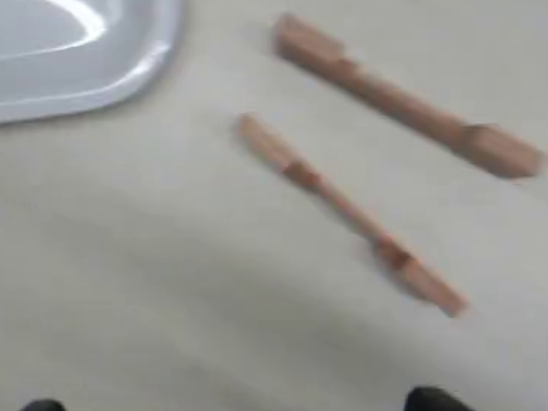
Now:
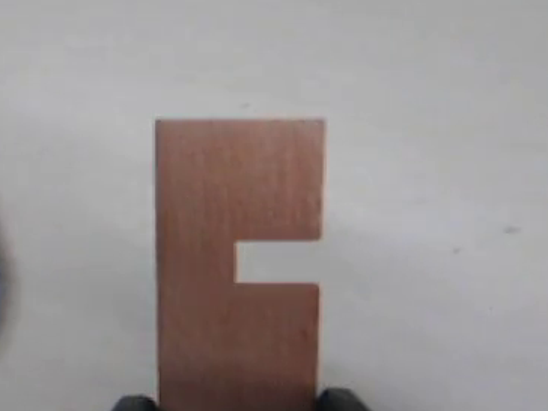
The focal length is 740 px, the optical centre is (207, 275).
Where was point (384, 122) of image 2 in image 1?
out of view
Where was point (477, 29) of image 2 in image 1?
out of view
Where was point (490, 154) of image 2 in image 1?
out of view
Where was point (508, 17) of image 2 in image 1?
out of view
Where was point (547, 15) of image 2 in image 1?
out of view
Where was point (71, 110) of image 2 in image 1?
out of view
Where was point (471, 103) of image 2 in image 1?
out of view
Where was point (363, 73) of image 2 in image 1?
out of view
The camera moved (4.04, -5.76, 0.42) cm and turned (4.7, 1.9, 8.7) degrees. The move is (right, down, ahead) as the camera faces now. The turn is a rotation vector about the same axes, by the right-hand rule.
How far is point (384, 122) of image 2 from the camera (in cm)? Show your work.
Match in image 1: out of view, so can't triangulate
Depth by eye ≈ 21.1 cm
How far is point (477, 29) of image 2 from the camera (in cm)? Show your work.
Match in image 1: out of view, so can't triangulate
Depth by eye ≈ 20.9 cm
